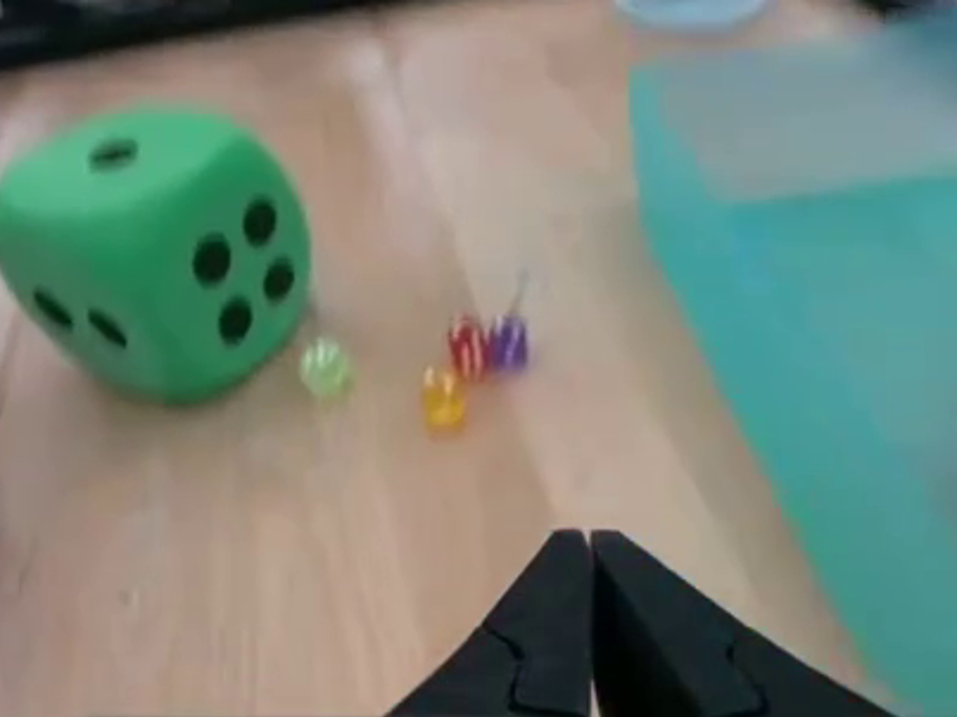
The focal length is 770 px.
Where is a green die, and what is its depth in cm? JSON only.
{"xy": [155, 248], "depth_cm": 24.3}
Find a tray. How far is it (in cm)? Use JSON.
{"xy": [886, 312], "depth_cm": 29.6}
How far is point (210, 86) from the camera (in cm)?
48.3
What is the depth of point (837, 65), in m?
0.312
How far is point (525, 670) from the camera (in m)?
0.066
